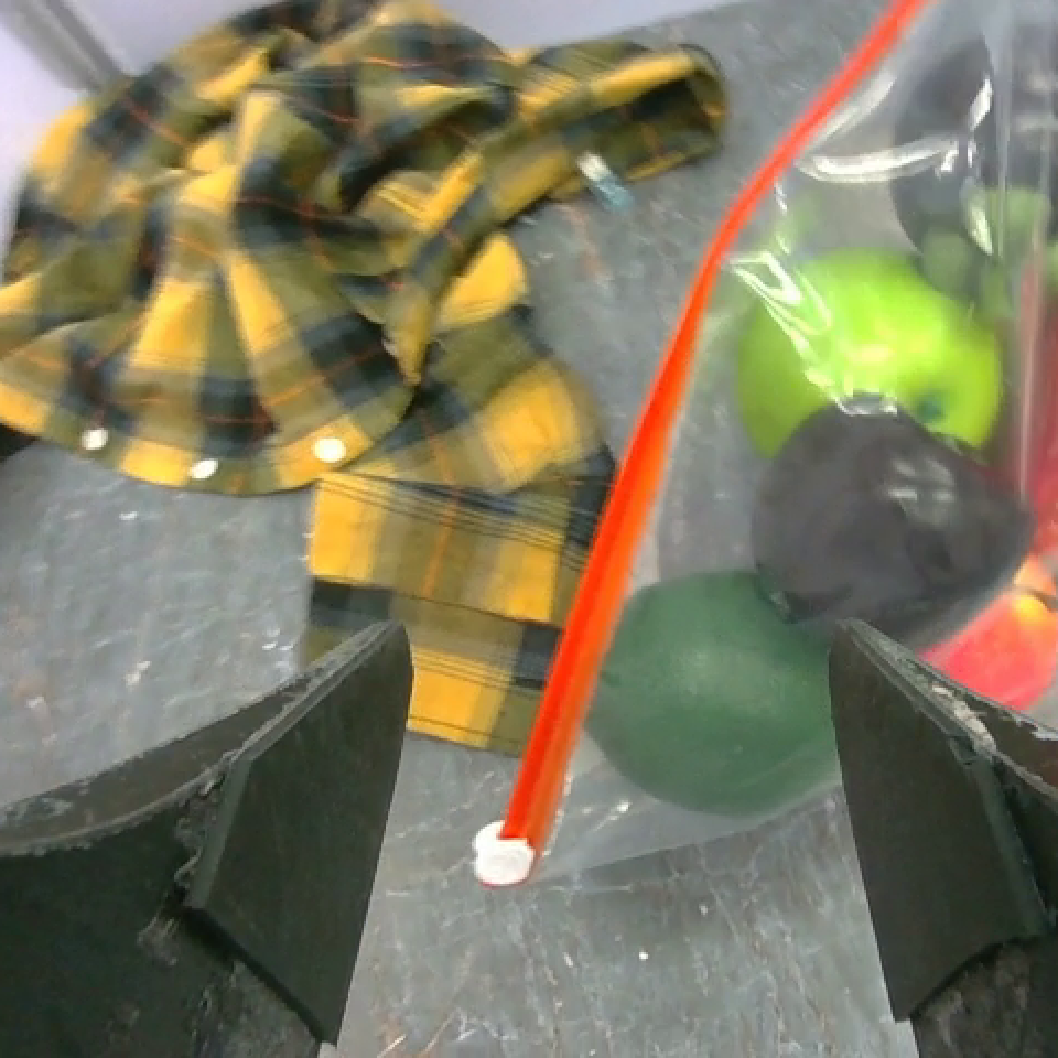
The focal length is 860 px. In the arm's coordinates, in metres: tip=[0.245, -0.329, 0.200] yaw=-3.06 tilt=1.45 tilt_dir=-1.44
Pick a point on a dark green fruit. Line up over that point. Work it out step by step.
Dark green fruit: pixel (710, 715)
Spot straight below the gripper: (728, 771)
Offset right in the picture: about 0.000 m
Offset up in the picture: about 0.010 m
Picture right, in the arm's axes = (cos(yaw), sin(yaw)) = (cos(-3.06), sin(-3.06)) = (-0.997, -0.082)
Picture up, in the arm's axes = (-sin(yaw), cos(yaw)) = (0.082, -0.997)
Move = offset right * picture right + offset up * picture up = 0.000 * (-0.997, -0.082) + 0.010 * (0.082, -0.997) = (0.001, -0.010) m
Target = tip + move = (0.245, -0.329) + (0.001, -0.010) = (0.246, -0.339) m
Length of the move = sqrt(0.001^2 + (-0.010)^2) = 0.010 m
Lined up before the move (within 0.02 m)? 0.010 < 0.02, so yes
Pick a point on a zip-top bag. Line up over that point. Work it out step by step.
Zip-top bag: pixel (979, 342)
Spot straight below the gripper: (728, 771)
Offset right in the picture: about 0.078 m
Offset up in the picture: about 0.087 m
Picture right, in the arm's axes = (cos(yaw), sin(yaw)) = (cos(-3.06), sin(-3.06)) = (-0.997, -0.082)
Picture up, in the arm's axes = (-sin(yaw), cos(yaw)) = (0.082, -0.997)
Move = offset right * picture right + offset up * picture up = 0.078 * (-0.997, -0.082) + 0.087 * (0.082, -0.997) = (-0.071, -0.093) m
Target = tip + move = (0.245, -0.329) + (-0.071, -0.093) = (0.174, -0.422) m
Length of the move = sqrt((-0.071)^2 + (-0.093)^2) = 0.117 m
Lined up before the move (within 0.02 m)? 0.117 >= 0.02, so no
